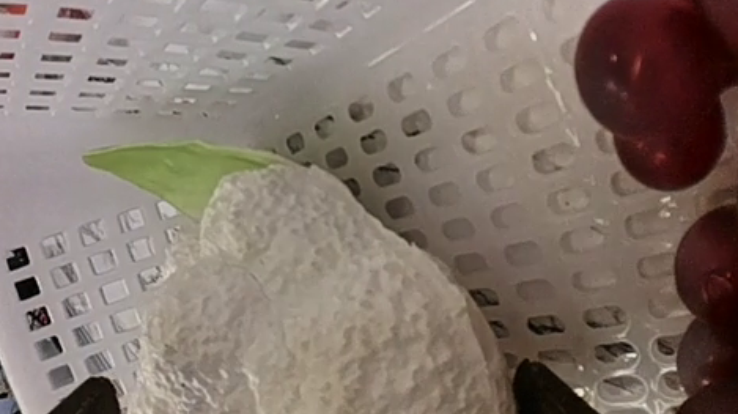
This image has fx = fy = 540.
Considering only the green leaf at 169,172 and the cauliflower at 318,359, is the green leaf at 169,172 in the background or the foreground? the background
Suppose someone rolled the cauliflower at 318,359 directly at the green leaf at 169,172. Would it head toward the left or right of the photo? left
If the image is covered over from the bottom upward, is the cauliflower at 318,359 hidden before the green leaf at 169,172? yes
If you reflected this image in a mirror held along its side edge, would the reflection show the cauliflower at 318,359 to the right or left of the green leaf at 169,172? left
